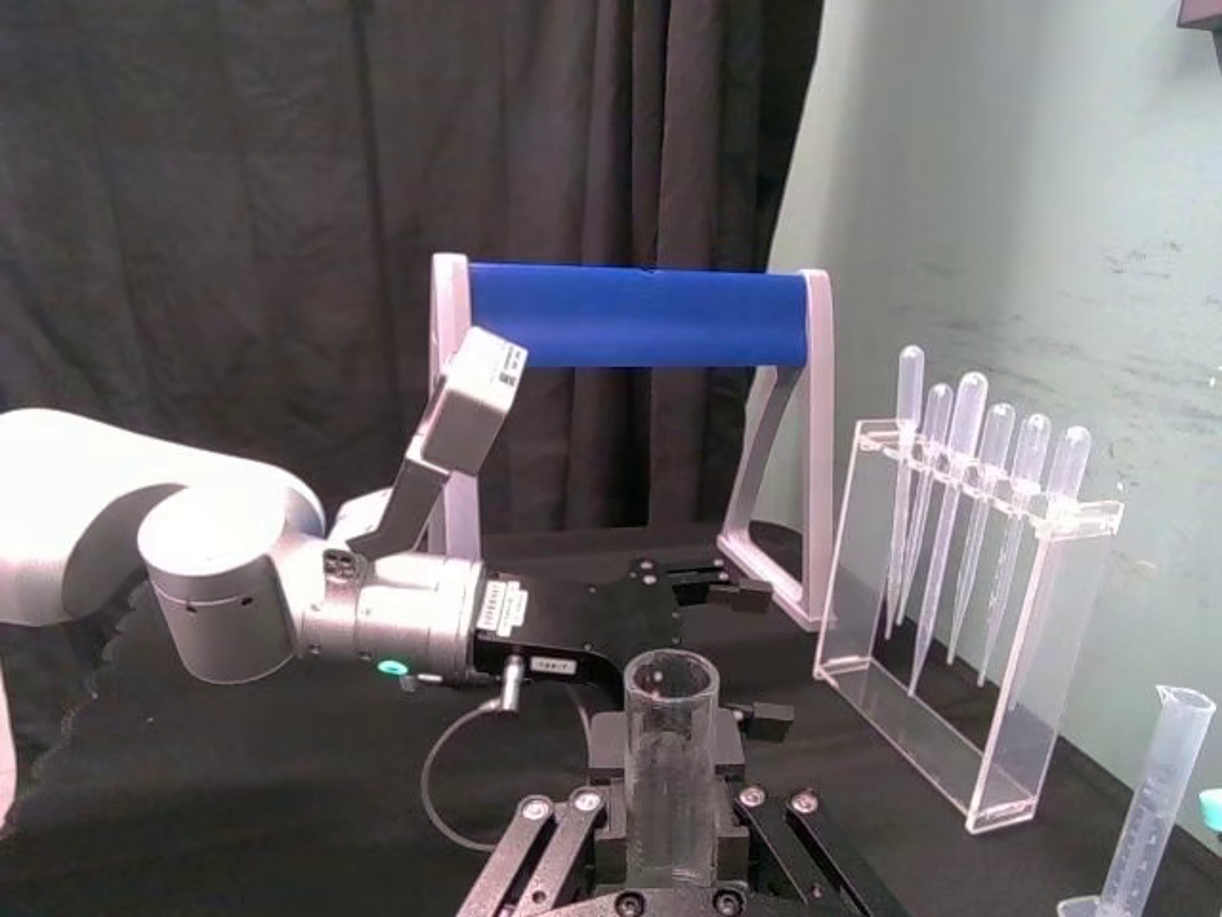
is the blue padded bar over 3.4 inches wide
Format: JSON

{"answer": false}

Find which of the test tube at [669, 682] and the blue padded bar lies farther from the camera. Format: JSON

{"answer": "blue padded bar"}

